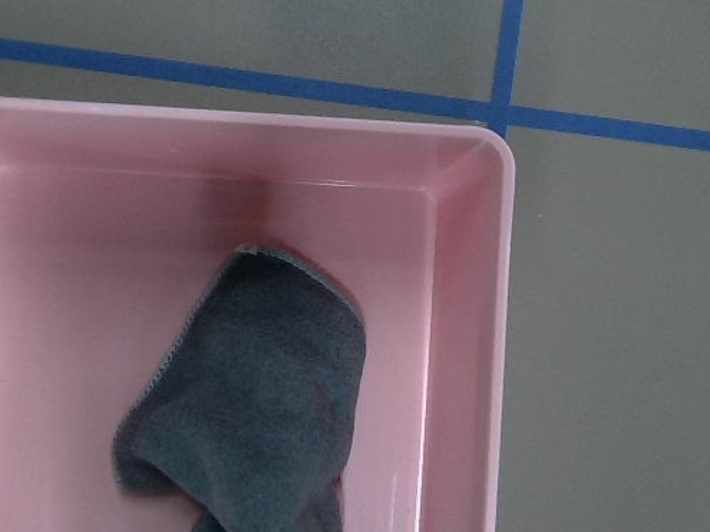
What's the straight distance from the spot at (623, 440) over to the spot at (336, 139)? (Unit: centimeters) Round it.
Looks like 22 cm.
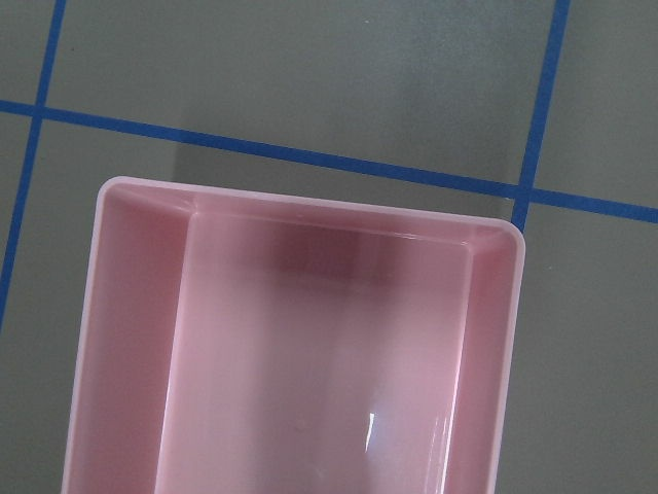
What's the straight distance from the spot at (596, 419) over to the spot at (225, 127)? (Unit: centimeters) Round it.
Looks like 35 cm.
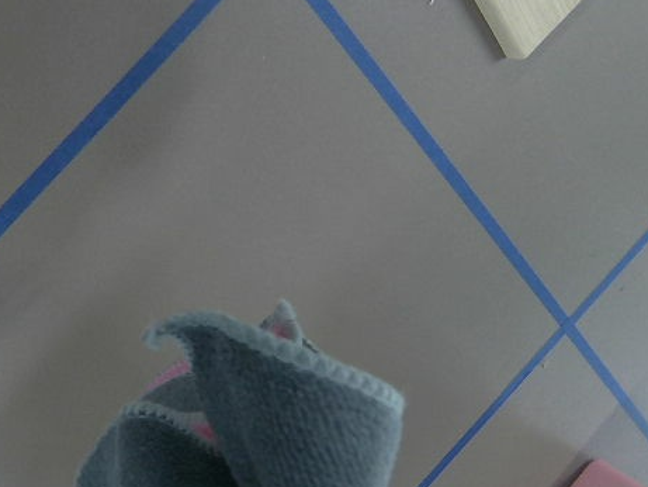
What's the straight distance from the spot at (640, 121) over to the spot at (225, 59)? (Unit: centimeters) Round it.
Looks like 34 cm.
